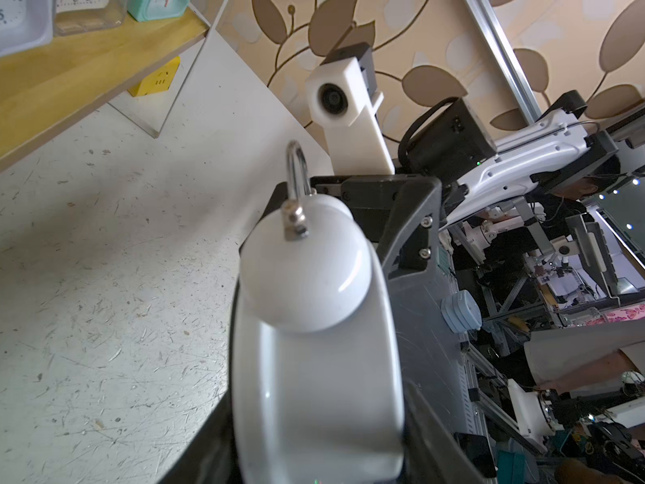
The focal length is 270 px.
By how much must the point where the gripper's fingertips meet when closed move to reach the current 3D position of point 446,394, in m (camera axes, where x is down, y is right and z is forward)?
(0.276, 0.284, 0.523)

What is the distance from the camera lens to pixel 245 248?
76 mm

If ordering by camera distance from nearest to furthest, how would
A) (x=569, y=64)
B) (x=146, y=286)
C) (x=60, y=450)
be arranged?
(x=60, y=450) → (x=146, y=286) → (x=569, y=64)

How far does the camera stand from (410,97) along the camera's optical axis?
660 millimetres

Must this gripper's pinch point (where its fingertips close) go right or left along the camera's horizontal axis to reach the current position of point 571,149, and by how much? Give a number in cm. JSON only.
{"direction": "right", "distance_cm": 30.4}

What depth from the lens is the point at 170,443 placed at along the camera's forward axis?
0.247m

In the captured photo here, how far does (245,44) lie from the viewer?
656 mm

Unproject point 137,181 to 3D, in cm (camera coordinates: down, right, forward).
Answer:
(-6.9, -22.3, 32.6)

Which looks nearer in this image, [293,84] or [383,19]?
[383,19]

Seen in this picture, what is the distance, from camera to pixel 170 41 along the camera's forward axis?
9.03 inches

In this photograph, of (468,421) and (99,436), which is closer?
(99,436)

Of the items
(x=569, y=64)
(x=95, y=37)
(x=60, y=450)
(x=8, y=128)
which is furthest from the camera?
(x=569, y=64)

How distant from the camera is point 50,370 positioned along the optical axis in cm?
21.4

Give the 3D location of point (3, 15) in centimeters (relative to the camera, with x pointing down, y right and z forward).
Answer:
(-10.2, -15.4, 13.0)

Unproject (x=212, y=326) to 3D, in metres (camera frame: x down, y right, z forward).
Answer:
(0.092, -0.129, 0.318)

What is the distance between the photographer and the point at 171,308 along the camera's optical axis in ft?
0.965

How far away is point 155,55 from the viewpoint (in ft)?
0.691

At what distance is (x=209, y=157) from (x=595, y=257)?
0.790m

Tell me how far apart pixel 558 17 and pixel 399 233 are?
67.3 cm

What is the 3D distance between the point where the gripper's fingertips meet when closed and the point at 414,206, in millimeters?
114

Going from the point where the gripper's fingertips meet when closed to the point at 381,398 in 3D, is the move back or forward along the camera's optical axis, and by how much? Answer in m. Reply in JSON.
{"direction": "back", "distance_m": 0.027}

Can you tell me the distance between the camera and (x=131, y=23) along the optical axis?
0.205m

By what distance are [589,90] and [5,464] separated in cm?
98.6

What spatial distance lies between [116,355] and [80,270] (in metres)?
0.083

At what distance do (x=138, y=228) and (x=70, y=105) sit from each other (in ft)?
0.579

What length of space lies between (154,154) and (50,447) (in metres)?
0.295

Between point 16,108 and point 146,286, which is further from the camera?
point 146,286
